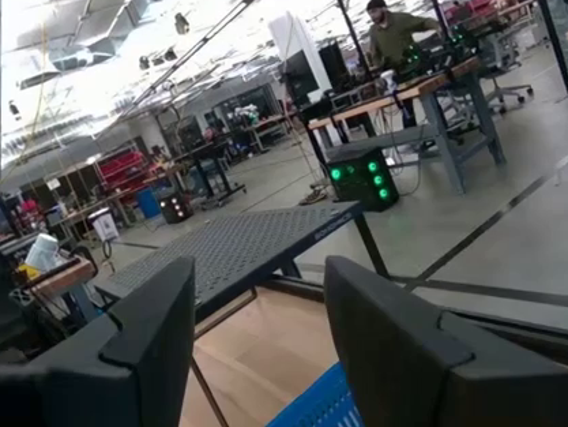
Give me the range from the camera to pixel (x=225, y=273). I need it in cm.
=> 41.3 cm
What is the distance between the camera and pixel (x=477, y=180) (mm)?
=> 3458 mm
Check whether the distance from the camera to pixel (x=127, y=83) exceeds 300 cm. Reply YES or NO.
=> YES
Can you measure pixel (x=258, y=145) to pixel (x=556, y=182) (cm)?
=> 287.4 cm
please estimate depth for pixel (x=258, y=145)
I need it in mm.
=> 4962 mm
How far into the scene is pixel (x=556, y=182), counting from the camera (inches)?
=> 115.2 in
